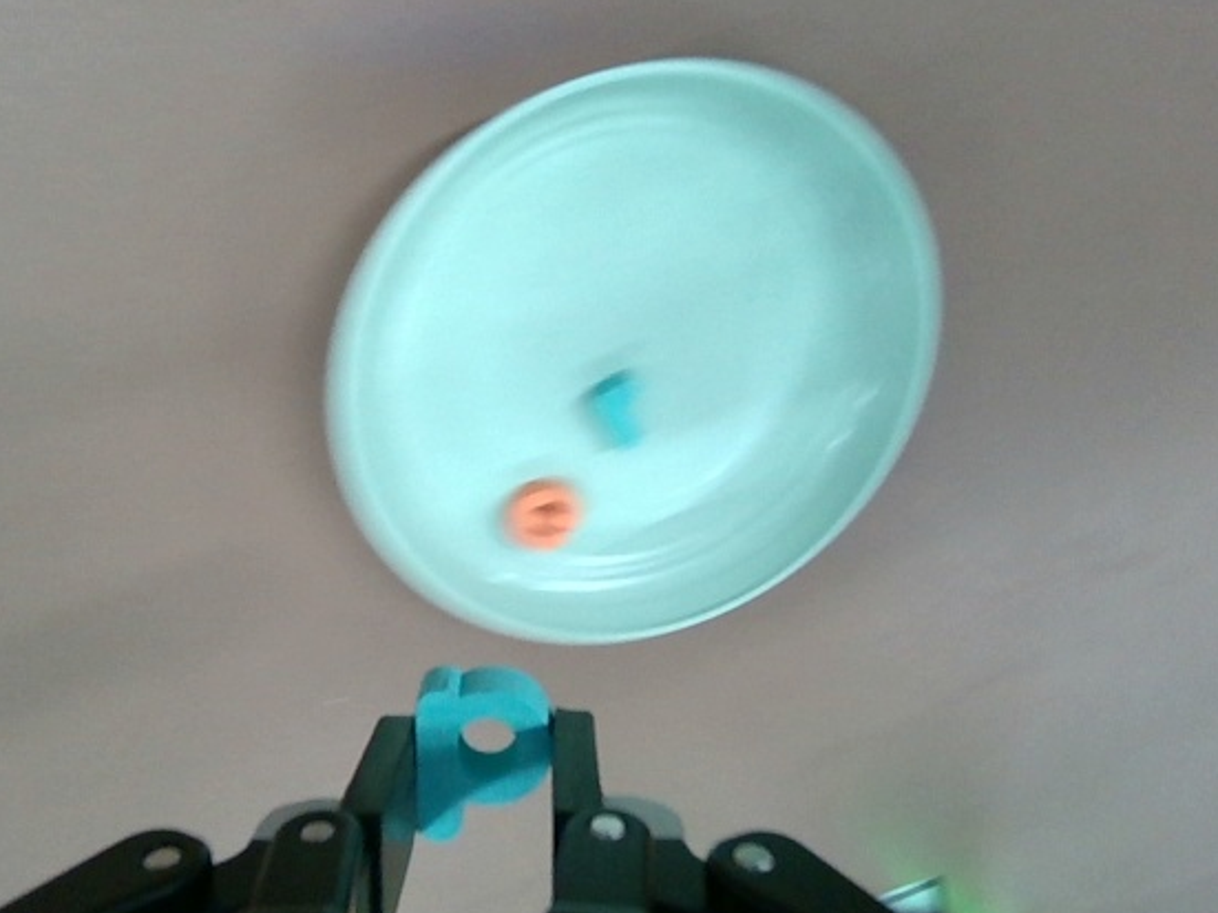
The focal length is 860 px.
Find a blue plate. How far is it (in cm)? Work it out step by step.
Location: (655, 297)
Edges: (356, 518), (911, 185)
Size in pixels = √((911 - 356)² + (518 - 185)²) = 647 px
Actual size ≈ 19.9 cm
Depth = focal length × actual size / size in pixels = 860 × 19.9 / 647 = 26.5 cm
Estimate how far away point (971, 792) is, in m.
0.461
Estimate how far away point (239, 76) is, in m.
0.227
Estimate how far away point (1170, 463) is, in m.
0.377
